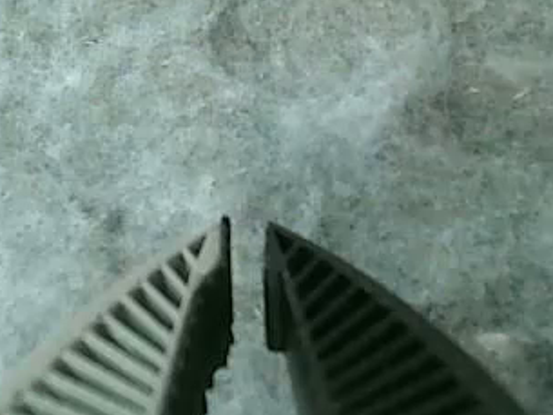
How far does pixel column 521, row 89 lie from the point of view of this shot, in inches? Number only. 5.6
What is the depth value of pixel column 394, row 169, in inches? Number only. 5.6
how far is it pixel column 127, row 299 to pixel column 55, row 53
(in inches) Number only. 2.6
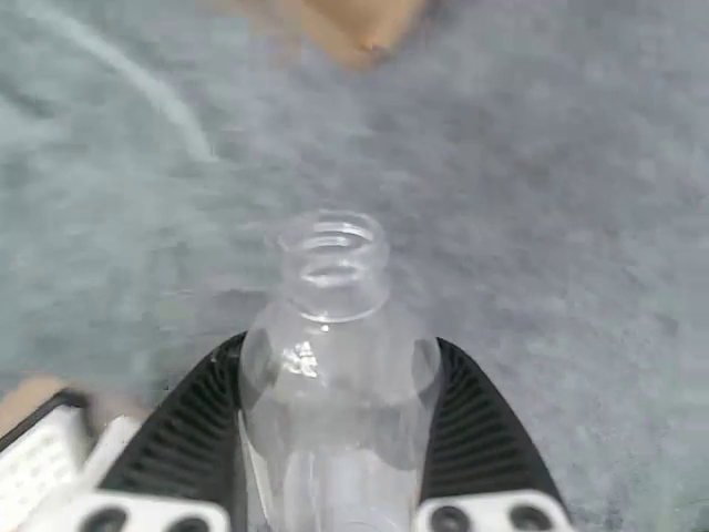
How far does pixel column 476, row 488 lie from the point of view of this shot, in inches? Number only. 3.3
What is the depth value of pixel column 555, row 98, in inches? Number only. 8.9
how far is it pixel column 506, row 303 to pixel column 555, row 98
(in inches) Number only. 3.9
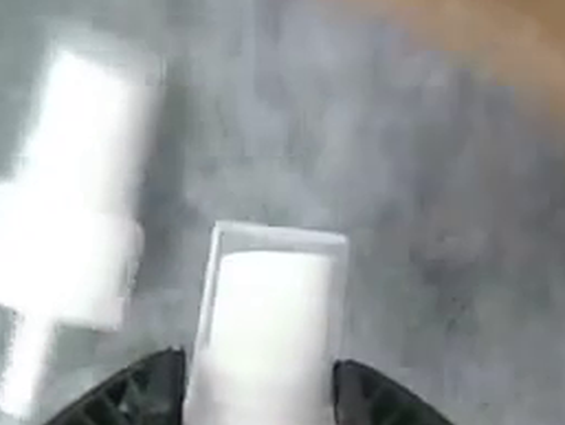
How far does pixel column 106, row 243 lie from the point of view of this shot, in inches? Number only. 6.0
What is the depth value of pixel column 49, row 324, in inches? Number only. 6.3
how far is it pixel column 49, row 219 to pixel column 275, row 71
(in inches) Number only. 1.6
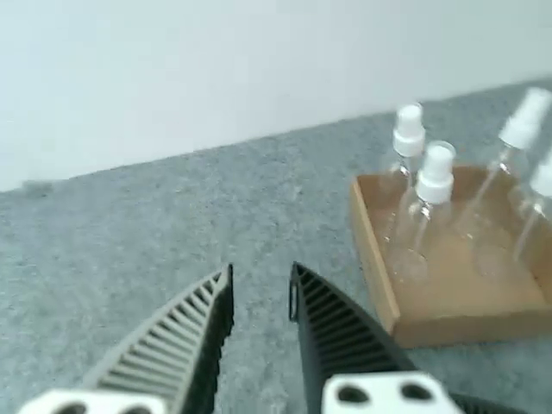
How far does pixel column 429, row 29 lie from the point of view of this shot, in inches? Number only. 17.4
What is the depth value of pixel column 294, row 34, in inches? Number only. 16.3
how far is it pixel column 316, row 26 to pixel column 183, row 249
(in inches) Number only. 10.6
